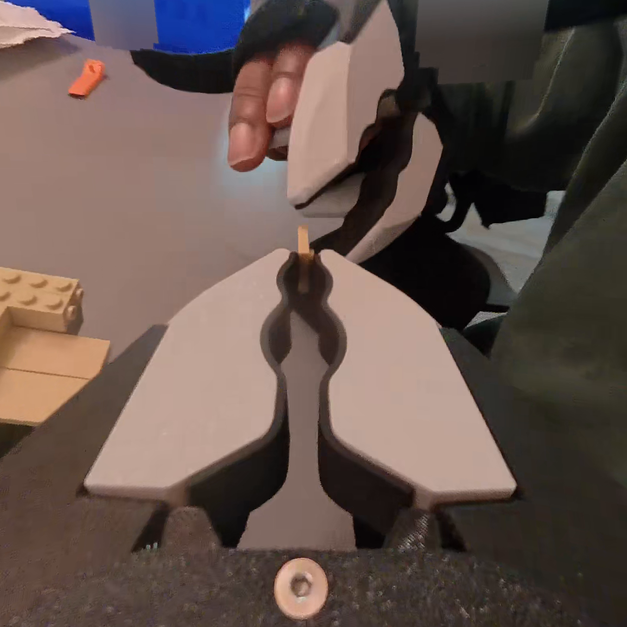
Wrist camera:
[INFO] distance from camera to the spot at pixel <555, 277> (centimeters): 24.1
[INFO] the spot at pixel <295, 203>/the spot at pixel <125, 259> closer to camera: spot at pixel <295, 203>
[INFO] extra camera distance the spot at pixel <542, 152> compared to the spot at pixel <319, 372> (centimeters): 5.5
[INFO] distance camera to the spot at pixel <36, 177> (centimeters): 32.3
[INFO] measured depth of the spot at pixel <419, 169> (centimeters): 17.5
[INFO] straight-line distance the spot at pixel <542, 152> to the spot at pixel <295, 203> (centimeters): 28.8
